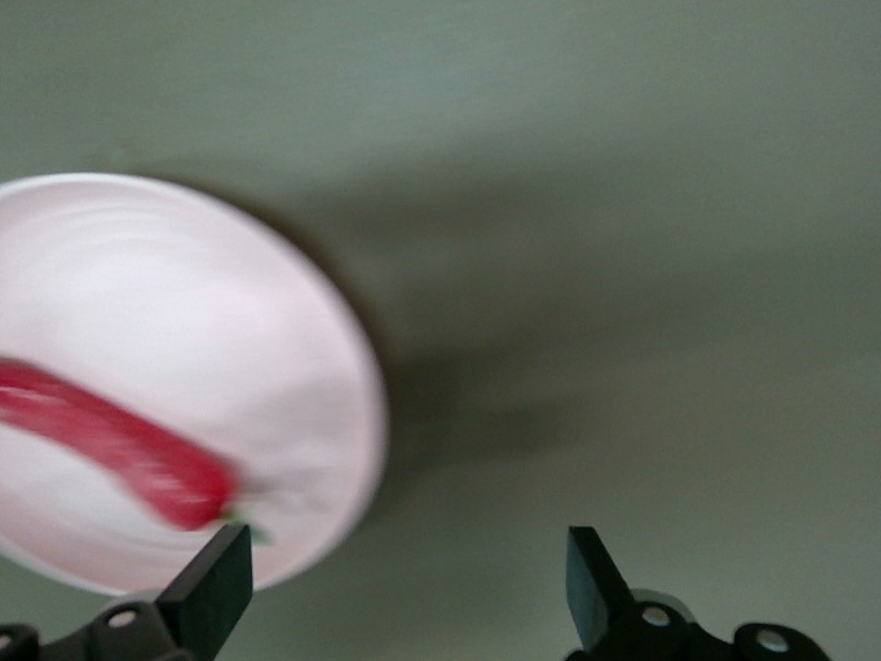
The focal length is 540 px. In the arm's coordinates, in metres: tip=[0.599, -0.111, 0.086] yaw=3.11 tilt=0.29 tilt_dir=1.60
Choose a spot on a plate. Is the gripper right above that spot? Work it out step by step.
Plate: at (147, 292)
Going straight down, the gripper lands at: (418, 391)
Offset right in the image ≈ -0.116 m
Offset up in the image ≈ 0.053 m
Image right, in the arm's axes = (cos(yaw), sin(yaw)) = (cos(3.11), sin(3.11)) = (-1.000, 0.032)
Image up, in the arm's axes = (-sin(yaw), cos(yaw)) = (-0.032, -1.000)
Move = offset right * image right + offset up * image up = -0.116 * (-1.000, 0.032) + 0.053 * (-0.032, -1.000) = (0.114, -0.057) m
New position = tip + move = (0.599, -0.111) + (0.114, -0.057) = (0.713, -0.168) m
Length of the move = sqrt(0.114^2 + (-0.057)^2) = 0.127 m
Lined up (within 0.02 m)? 0.127 >= 0.02, so no
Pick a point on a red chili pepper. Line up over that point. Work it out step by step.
Red chili pepper: at (187, 485)
Going straight down, the gripper lands at: (418, 391)
Offset right in the image ≈ -0.113 m
Offset up in the image ≈ -0.042 m
Image right, in the arm's axes = (cos(yaw), sin(yaw)) = (cos(3.11), sin(3.11)) = (-1.000, 0.032)
Image up, in the arm's axes = (-sin(yaw), cos(yaw)) = (-0.032, -1.000)
Move = offset right * image right + offset up * image up = -0.113 * (-1.000, 0.032) + (-0.042) * (-0.032, -1.000) = (0.114, 0.038) m
New position = tip + move = (0.599, -0.111) + (0.114, 0.038) = (0.713, -0.073) m
Length of the move = sqrt(0.114^2 + 0.038^2) = 0.120 m
Lined up before the move (within 0.02 m)? 0.120 >= 0.02, so no
